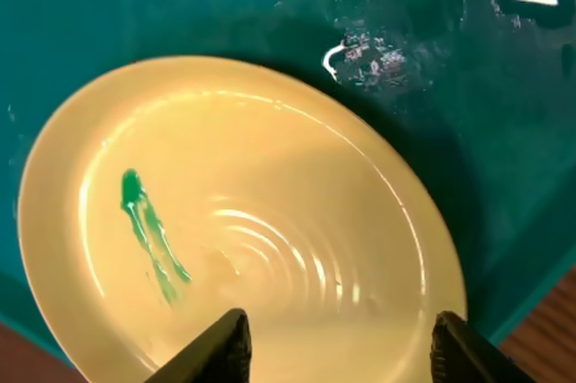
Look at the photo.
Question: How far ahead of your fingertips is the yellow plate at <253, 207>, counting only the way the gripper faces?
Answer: 7.9 cm.

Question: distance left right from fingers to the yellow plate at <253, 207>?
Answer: Left: 3.6 cm.

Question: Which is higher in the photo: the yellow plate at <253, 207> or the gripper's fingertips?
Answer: The yellow plate at <253, 207>.

